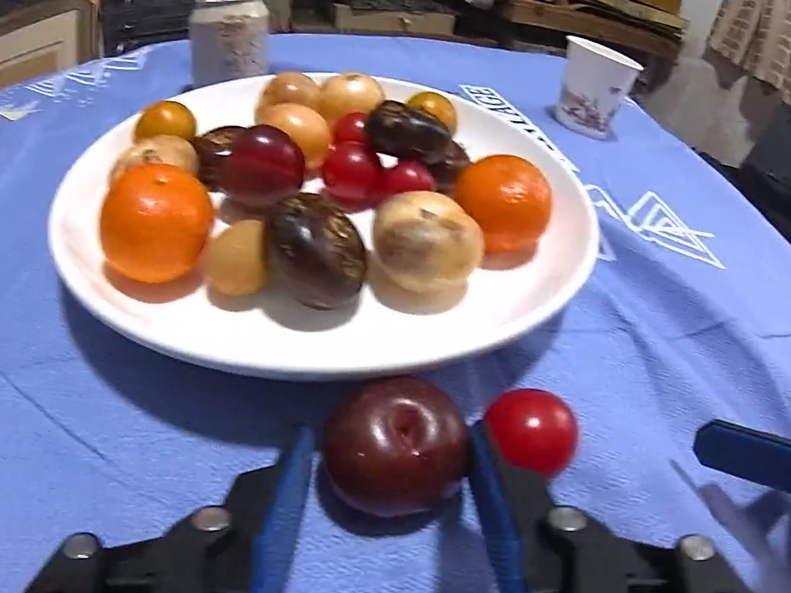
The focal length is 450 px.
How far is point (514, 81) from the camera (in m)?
0.44
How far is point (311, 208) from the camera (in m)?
0.15
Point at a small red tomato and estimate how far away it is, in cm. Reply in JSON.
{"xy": [533, 429], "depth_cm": 12.3}
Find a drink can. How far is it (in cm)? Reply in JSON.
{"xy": [231, 36], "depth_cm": 27.4}
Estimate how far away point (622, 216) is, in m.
0.27
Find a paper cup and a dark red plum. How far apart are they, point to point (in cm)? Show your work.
Paper cup: pixel (598, 89), depth ≈ 32.3 cm
Dark red plum: pixel (394, 444), depth ≈ 10.7 cm
Difference across the image ≈ 30.0 cm
Depth difference = 32.3 - 10.7 = 21.6 cm
Distance = √(difference across the image² + depth difference²) = √(30.0² + 21.6²) = 37.0 cm
